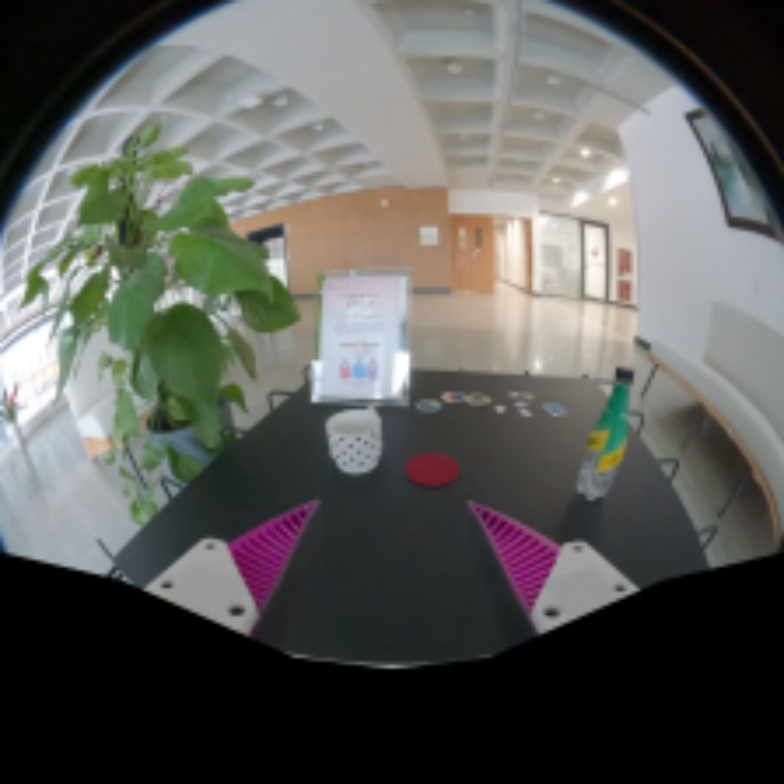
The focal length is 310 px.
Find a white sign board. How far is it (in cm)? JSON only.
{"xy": [362, 337], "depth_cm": 72.4}
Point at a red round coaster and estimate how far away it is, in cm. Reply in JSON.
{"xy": [432, 470], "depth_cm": 49.0}
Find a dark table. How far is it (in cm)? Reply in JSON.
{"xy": [393, 554], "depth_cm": 33.5}
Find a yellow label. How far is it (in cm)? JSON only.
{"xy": [610, 456], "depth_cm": 34.5}
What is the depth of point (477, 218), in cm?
620.7
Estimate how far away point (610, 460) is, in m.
0.346
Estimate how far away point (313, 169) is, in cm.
460.8
